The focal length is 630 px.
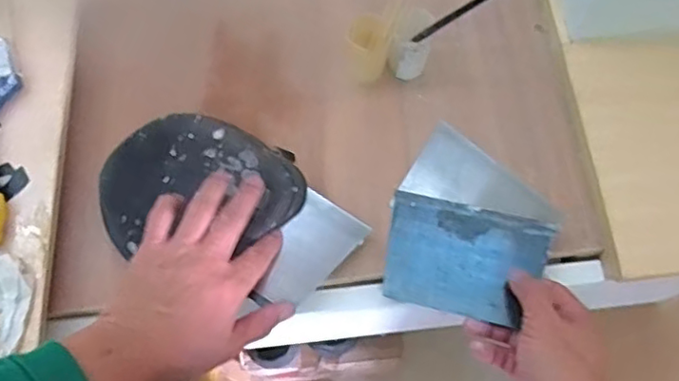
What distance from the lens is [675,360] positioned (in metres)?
0.75

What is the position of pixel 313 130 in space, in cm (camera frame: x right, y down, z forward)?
(-2.5, -5.7, 59.7)

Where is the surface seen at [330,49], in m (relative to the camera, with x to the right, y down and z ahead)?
(-0.009, -0.138, 0.618)

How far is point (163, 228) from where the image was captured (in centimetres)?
46.5

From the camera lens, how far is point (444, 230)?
1.838 ft

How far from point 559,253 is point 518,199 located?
0.06 meters

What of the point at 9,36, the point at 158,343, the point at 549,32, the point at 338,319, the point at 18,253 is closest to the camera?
the point at 158,343

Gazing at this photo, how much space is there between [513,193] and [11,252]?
0.43 m

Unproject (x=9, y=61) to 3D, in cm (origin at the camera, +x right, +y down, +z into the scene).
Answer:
(-28.5, -11.2, 54.5)

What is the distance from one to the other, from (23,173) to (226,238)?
20.8 centimetres

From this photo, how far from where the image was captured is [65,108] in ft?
1.84

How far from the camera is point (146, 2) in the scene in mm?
635

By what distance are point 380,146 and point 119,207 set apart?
0.24 meters

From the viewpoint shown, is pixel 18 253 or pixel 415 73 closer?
pixel 18 253

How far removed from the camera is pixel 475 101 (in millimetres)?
614

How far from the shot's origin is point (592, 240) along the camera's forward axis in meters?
0.56

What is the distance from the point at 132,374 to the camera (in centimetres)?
40.3

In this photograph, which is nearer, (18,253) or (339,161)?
(18,253)

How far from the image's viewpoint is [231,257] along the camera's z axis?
0.48m

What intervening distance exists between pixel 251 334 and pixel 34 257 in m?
0.20

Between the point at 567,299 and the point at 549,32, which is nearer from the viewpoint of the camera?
the point at 567,299

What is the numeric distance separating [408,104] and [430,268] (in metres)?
0.16

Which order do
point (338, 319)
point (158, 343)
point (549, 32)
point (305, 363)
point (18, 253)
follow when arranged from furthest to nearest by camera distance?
point (305, 363) > point (338, 319) > point (549, 32) > point (18, 253) > point (158, 343)
